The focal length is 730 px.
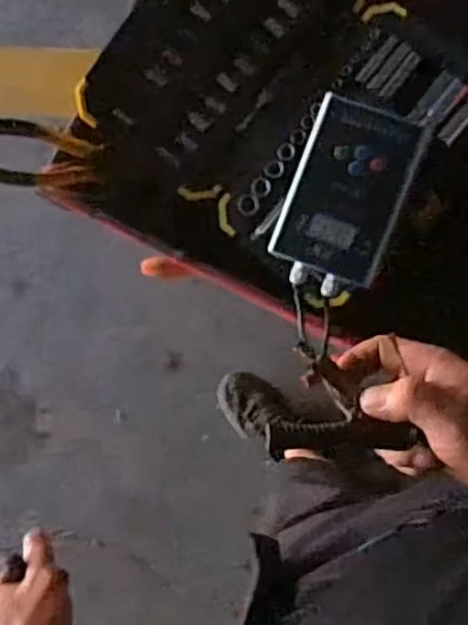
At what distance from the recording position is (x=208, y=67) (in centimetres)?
66.7

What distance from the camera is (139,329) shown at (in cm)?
150.7

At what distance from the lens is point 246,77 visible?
2.194 ft

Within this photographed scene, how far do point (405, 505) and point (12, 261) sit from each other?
3.804ft

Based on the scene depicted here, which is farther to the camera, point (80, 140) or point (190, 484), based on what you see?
point (190, 484)

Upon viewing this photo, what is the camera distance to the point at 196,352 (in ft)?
4.815

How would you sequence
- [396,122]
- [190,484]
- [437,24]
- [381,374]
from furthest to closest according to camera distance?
[190,484] > [437,24] > [396,122] > [381,374]

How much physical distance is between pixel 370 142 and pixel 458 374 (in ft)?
0.841

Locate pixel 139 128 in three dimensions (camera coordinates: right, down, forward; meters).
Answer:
(-0.085, -0.168, 0.676)

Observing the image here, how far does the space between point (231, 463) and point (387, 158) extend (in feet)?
3.096

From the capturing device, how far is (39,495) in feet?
5.032

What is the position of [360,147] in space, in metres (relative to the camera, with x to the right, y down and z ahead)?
(0.105, -0.137, 0.598)

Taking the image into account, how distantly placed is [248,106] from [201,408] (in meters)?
0.881

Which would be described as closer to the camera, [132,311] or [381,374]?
[381,374]

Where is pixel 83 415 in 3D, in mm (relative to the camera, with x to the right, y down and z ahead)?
(-307, 212, 1535)

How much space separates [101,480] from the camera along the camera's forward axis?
4.996ft

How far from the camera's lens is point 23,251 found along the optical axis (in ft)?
5.011

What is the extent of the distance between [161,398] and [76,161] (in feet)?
2.834

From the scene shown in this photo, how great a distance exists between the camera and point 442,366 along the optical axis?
1.364ft

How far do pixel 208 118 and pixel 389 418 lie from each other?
38.1 cm

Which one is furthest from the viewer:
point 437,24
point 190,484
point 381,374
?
point 190,484

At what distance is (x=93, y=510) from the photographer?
152.3 centimetres

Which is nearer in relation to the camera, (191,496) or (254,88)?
(254,88)
